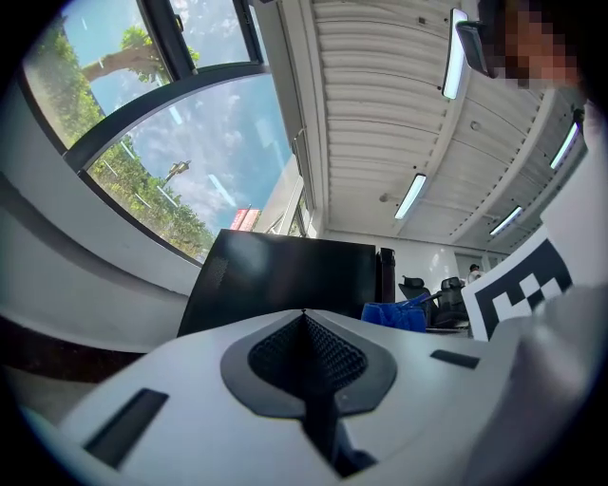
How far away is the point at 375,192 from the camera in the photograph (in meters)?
2.773

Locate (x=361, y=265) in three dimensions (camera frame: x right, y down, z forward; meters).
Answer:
(0.100, 0.040, 0.227)

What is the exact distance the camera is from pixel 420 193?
2.188 meters

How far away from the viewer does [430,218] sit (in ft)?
9.332

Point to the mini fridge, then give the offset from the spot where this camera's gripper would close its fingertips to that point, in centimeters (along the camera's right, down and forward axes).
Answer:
(286,276), offset (-3.3, 0.7, 12.9)

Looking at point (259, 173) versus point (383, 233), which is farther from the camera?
point (383, 233)

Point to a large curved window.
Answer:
(162,124)

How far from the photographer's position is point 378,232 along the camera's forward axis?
367.0 cm

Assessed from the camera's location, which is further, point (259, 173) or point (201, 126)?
point (259, 173)

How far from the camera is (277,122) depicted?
4.428ft

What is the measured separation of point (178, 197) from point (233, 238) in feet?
2.118

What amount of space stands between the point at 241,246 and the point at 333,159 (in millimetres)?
2711

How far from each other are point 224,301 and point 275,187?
64.77 inches

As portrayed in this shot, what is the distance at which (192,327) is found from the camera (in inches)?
8.38

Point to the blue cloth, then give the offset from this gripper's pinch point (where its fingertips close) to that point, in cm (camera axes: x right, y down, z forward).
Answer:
(394,316), offset (9.8, 3.3, 2.6)

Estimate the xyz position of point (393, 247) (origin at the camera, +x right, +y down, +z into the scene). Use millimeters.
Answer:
(2483, 166, 3484)

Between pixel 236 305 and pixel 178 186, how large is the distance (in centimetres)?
77.5

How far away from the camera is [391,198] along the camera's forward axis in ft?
9.147

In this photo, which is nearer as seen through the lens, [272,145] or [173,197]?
[173,197]

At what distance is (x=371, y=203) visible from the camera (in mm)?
3067
